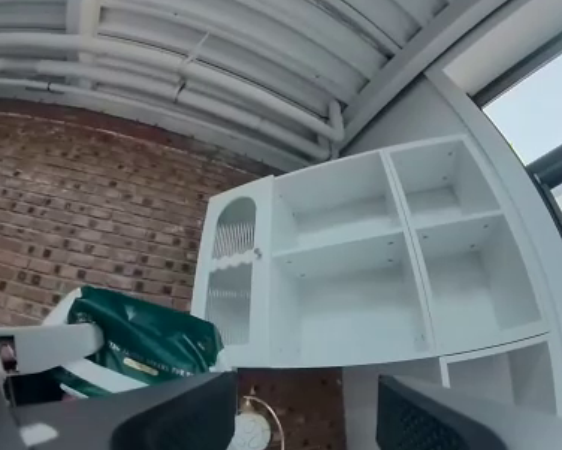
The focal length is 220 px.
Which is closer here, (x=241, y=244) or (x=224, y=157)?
(x=241, y=244)

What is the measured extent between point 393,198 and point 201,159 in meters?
1.148

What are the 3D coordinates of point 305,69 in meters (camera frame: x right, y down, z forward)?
(0.138, -1.019, 1.359)

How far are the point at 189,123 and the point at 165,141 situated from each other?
0.178 meters

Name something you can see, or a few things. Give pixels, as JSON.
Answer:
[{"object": "pack", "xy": [139, 337]}]

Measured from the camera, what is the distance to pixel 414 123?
1085 millimetres

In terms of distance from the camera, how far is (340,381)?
0.994m

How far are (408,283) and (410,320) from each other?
0.132m

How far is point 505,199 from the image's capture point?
577 mm

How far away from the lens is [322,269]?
0.746 metres

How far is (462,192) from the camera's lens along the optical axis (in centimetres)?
66.1

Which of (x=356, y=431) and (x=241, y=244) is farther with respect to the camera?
(x=356, y=431)

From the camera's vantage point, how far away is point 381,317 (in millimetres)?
639

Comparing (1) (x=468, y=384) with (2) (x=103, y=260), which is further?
(2) (x=103, y=260)

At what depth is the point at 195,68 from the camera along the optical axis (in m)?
1.021

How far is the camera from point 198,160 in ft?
4.374

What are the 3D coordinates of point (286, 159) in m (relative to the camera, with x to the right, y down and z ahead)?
(0.032, -0.452, 1.547)

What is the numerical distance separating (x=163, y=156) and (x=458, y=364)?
5.448 ft
